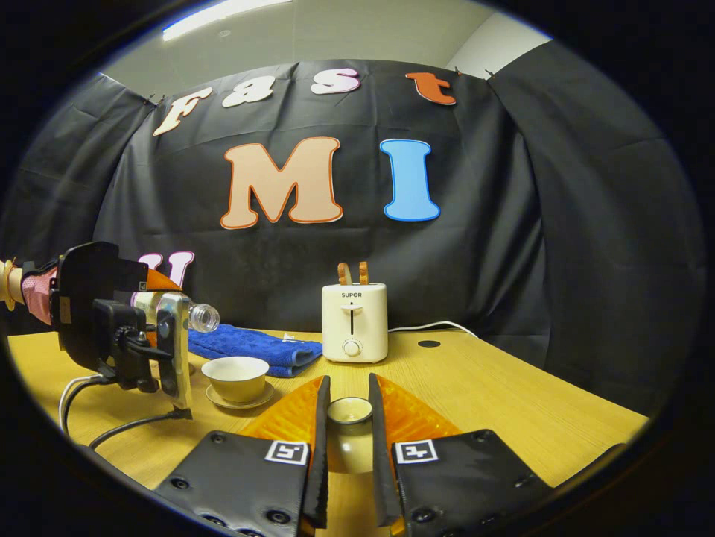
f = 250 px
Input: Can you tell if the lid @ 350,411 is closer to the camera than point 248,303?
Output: Yep.
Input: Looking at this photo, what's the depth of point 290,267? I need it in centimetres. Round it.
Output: Approximately 70 centimetres.
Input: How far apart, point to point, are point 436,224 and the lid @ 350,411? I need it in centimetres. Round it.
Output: Approximately 65 centimetres.
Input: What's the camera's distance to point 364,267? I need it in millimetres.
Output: Approximately 537 millimetres.
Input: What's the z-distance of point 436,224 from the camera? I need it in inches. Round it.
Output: Approximately 26 inches.
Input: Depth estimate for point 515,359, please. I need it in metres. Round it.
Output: Approximately 0.36 metres.
